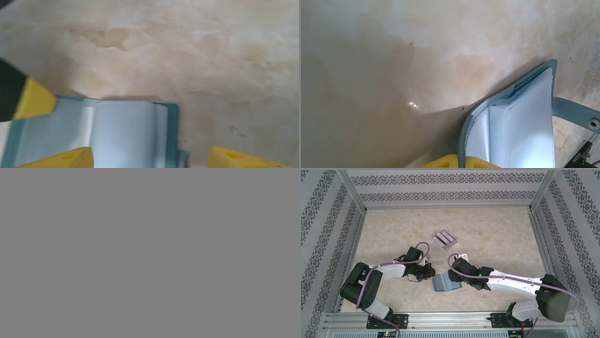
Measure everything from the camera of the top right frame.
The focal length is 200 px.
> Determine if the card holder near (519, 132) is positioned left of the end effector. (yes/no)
No.
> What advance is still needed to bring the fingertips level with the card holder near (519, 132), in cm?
Roughly 4.1 cm.
